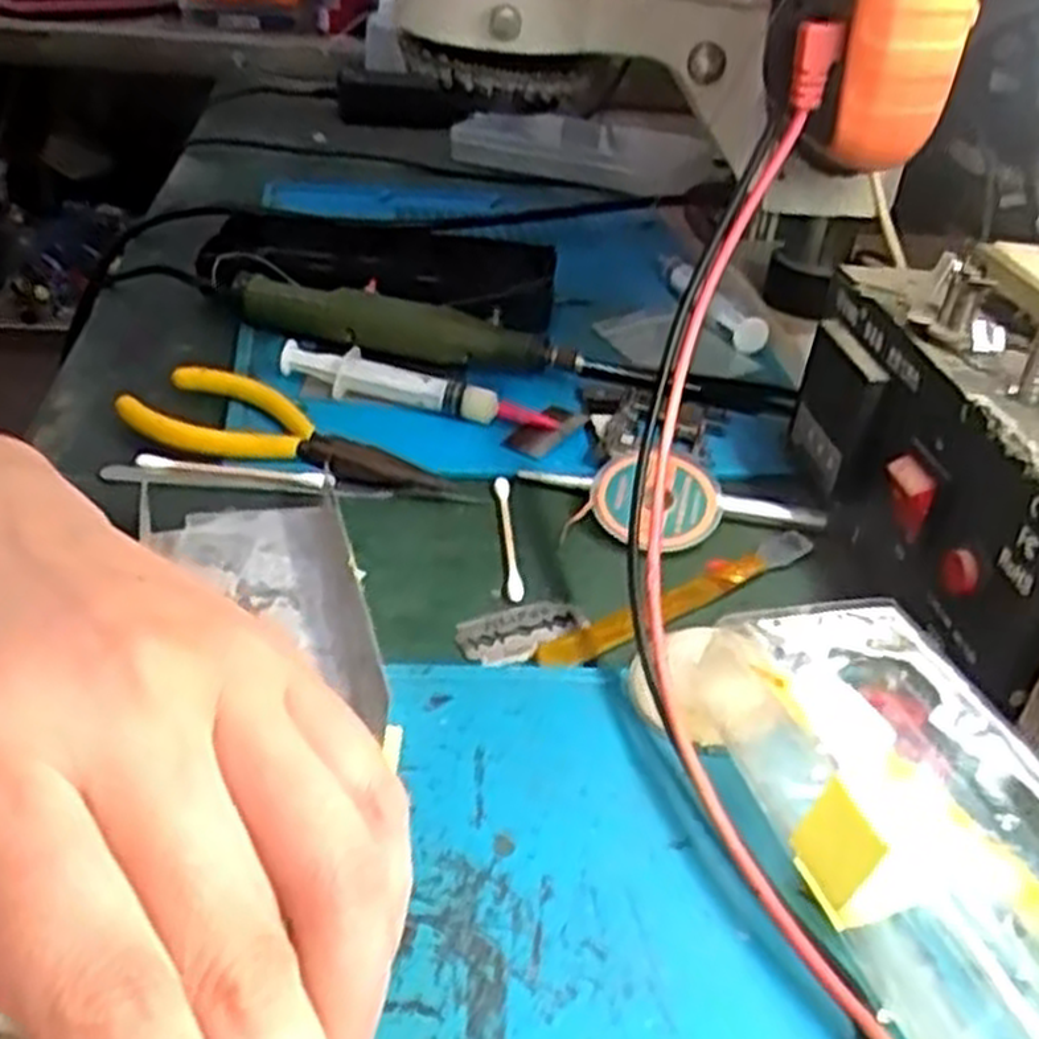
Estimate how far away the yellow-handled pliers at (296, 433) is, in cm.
40.1
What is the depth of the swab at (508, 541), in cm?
36.7
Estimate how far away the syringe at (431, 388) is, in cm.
43.6
